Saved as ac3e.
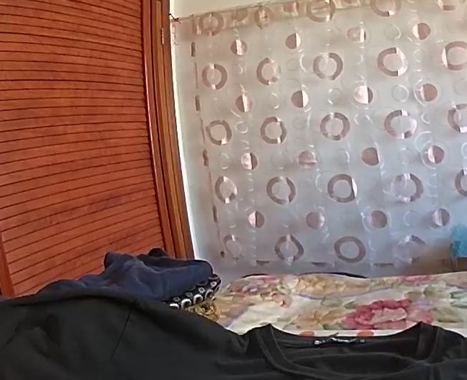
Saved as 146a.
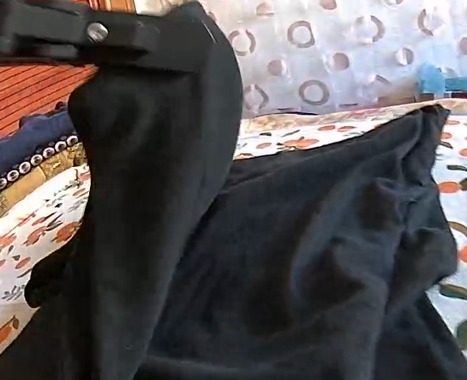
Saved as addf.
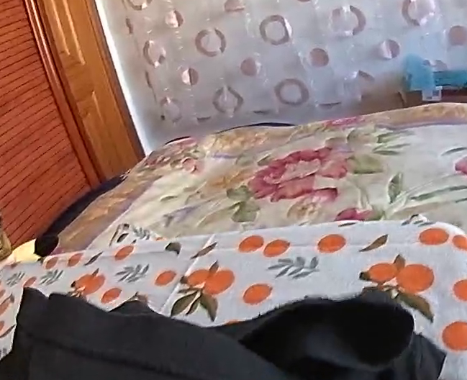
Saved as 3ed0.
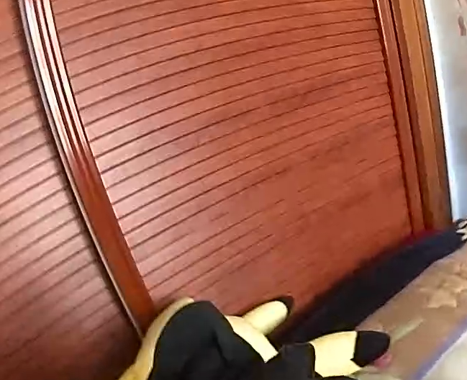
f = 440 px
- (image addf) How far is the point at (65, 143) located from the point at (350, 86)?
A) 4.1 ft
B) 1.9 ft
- A) 4.1 ft
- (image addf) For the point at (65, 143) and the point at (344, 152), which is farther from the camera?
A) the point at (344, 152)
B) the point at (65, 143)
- B) the point at (65, 143)
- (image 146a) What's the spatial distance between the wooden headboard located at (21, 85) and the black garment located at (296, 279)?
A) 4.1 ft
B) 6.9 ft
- A) 4.1 ft
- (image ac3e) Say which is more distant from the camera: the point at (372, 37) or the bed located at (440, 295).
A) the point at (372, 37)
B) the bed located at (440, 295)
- A) the point at (372, 37)
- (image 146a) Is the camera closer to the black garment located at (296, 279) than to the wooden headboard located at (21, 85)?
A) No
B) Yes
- B) Yes
